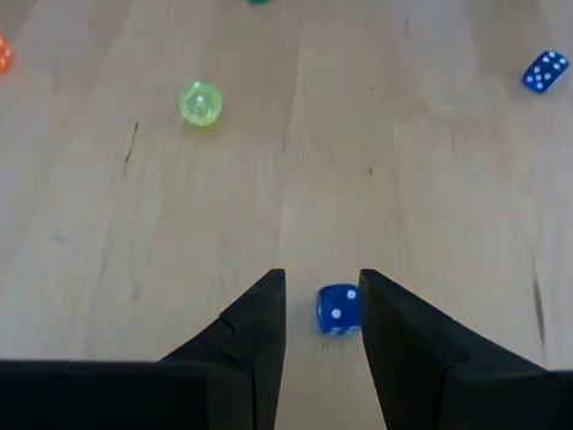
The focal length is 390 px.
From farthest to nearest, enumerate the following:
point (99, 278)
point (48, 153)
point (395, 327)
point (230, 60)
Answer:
1. point (230, 60)
2. point (48, 153)
3. point (99, 278)
4. point (395, 327)

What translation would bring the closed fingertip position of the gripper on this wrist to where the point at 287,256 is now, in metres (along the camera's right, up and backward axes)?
(-0.009, 0.004, -0.038)

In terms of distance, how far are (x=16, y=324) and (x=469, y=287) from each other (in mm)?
162

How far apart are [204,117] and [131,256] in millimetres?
68

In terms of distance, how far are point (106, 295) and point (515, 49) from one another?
24.3 cm

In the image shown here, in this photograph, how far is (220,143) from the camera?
0.558 feet

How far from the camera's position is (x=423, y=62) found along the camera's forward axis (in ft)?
0.678

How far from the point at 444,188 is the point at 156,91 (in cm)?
13.9

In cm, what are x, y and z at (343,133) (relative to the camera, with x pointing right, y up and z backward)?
(2.6, 3.8, -17.9)

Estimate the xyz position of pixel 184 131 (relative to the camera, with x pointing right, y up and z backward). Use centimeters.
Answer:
(-4.6, 3.7, -17.2)

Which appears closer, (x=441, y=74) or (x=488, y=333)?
(x=488, y=333)

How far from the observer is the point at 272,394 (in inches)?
3.07

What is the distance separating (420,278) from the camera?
5.78 inches

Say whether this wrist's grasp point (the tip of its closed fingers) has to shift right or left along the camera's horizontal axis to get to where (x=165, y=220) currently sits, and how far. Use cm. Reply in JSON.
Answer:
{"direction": "left", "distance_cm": 5.6}

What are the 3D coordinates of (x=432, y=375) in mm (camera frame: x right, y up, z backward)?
(24, -26, -63)

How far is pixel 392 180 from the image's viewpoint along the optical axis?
0.168 m

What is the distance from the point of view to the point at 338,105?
187 millimetres

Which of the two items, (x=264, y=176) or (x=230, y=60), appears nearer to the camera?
(x=264, y=176)

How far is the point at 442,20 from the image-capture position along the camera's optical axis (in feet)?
0.742

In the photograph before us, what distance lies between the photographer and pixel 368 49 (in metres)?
0.208

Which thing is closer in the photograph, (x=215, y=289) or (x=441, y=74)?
(x=215, y=289)

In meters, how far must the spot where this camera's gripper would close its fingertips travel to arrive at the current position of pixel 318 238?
0.044

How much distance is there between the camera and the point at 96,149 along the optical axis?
16.3 centimetres

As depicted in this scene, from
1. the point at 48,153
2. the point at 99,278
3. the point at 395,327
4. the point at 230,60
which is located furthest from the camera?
the point at 230,60

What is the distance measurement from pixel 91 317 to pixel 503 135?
194 mm

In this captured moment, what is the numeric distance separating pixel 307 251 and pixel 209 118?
7.4 centimetres

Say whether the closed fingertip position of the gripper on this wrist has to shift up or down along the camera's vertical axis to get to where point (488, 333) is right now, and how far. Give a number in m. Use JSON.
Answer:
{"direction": "down", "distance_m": 0.023}
